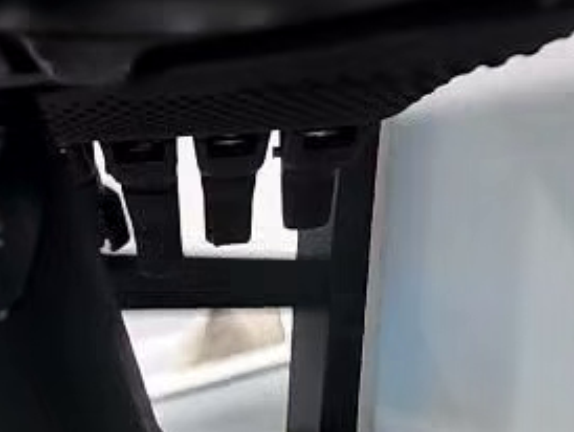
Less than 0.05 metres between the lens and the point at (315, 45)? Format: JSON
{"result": false}
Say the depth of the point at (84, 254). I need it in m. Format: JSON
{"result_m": 0.061}
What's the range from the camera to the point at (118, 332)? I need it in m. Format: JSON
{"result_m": 0.066}
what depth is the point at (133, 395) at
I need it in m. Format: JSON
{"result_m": 0.067}
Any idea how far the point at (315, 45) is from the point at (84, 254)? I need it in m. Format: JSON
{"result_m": 0.030}
